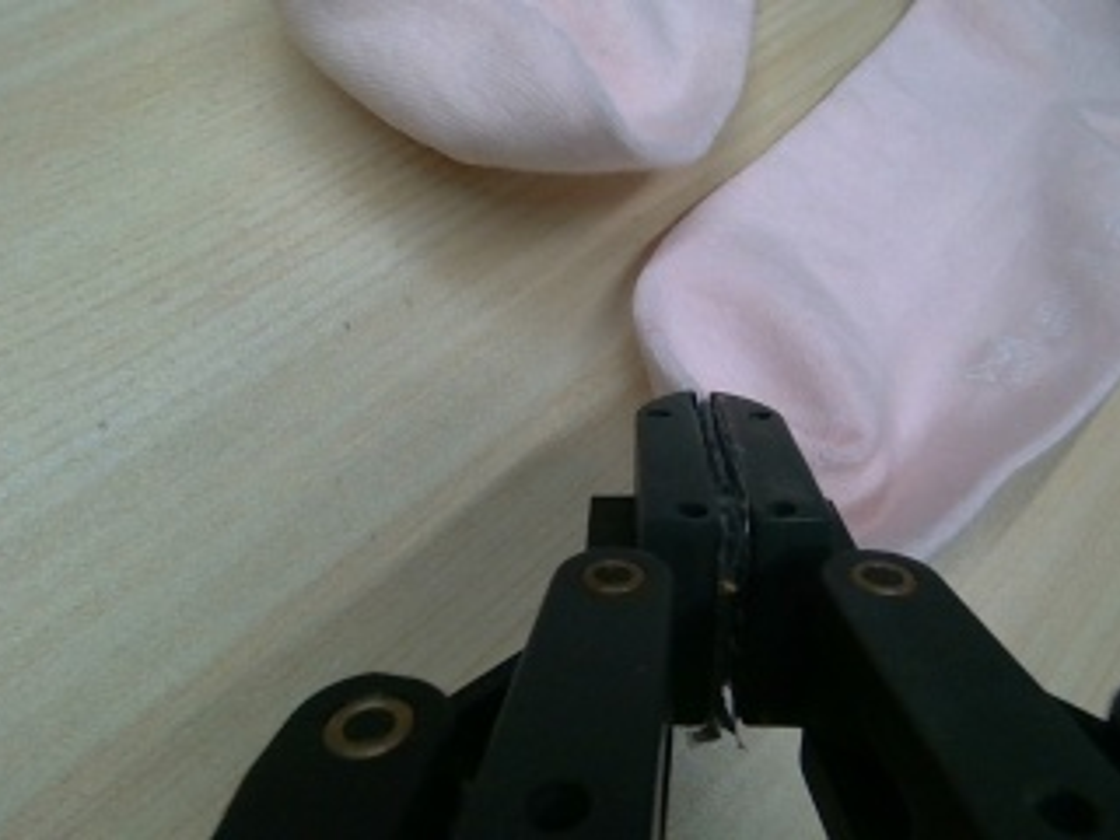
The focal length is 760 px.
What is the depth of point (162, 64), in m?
0.118
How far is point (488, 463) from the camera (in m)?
0.113
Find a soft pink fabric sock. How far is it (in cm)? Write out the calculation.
Location: (918, 285)
Edges: (821, 110), (1091, 408)
Size in the image = sqrt((1091 - 821)^2 + (408 - 110)^2) = 402 px
True size ≈ 7.5 cm
Distance from the camera = focal length * true size / size in the image = 760 * 7.5 / 402 = 14.2 cm
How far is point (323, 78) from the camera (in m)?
0.125
